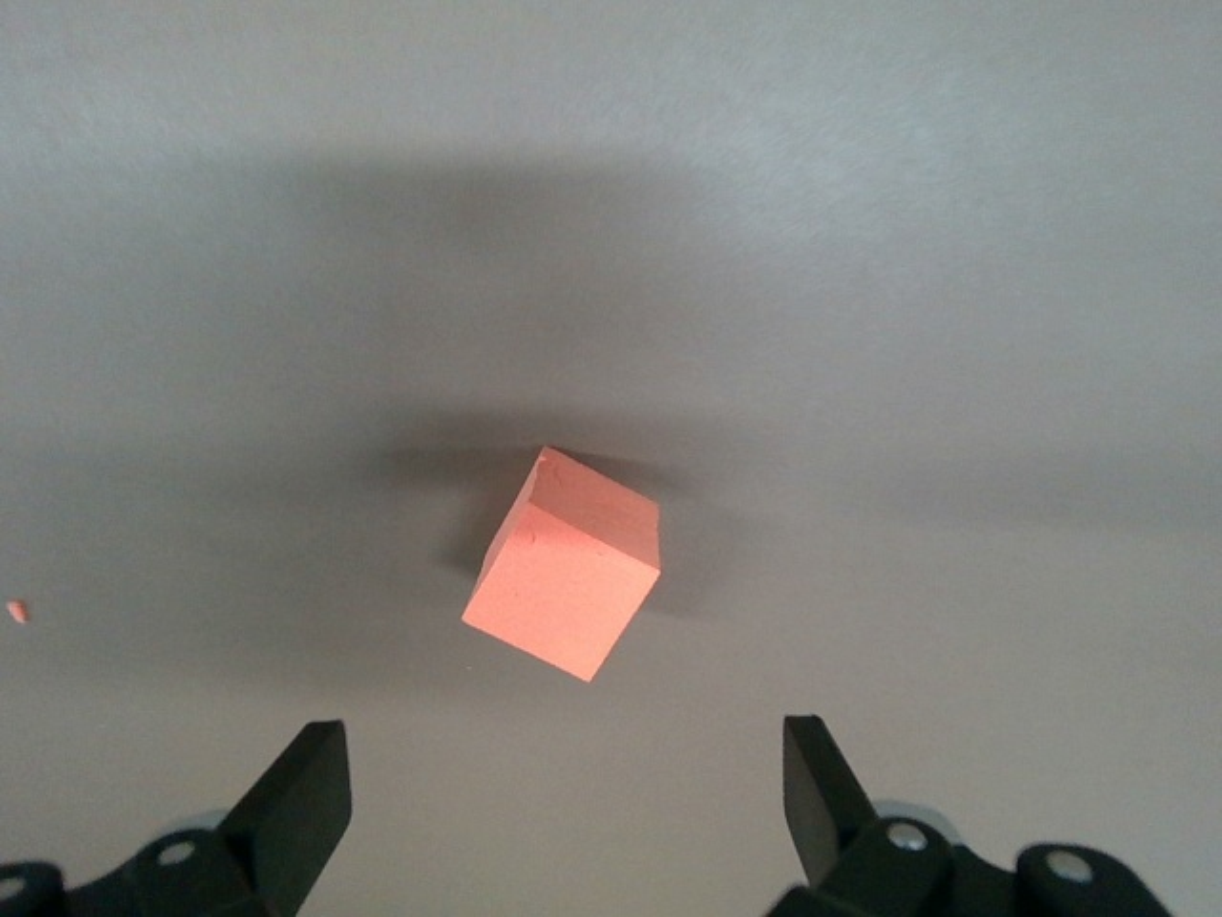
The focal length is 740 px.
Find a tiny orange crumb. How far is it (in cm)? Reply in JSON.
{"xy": [18, 612], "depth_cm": 37.7}
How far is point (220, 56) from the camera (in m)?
0.282
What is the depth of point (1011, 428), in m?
0.321
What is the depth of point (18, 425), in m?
0.340
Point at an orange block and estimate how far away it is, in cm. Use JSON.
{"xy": [564, 568], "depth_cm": 28.7}
